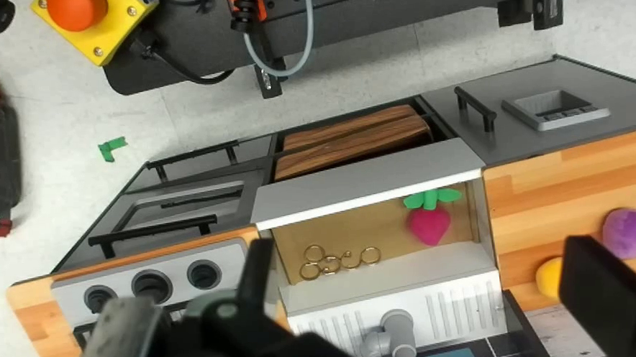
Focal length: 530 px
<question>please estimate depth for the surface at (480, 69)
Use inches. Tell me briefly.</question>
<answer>Around 49.3 inches.</answer>
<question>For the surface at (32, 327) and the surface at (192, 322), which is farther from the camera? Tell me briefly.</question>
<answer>The surface at (32, 327), it's more distant.</answer>
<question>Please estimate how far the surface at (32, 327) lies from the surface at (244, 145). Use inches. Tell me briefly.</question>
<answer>24.7 inches</answer>
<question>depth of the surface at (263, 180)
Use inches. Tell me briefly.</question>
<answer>Roughly 39.1 inches from the viewpoint.</answer>
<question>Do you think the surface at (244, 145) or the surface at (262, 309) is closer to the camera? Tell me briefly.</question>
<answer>I'd say the surface at (262, 309).</answer>
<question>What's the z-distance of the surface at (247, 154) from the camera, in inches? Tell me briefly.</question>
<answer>It's 47.6 inches away.</answer>
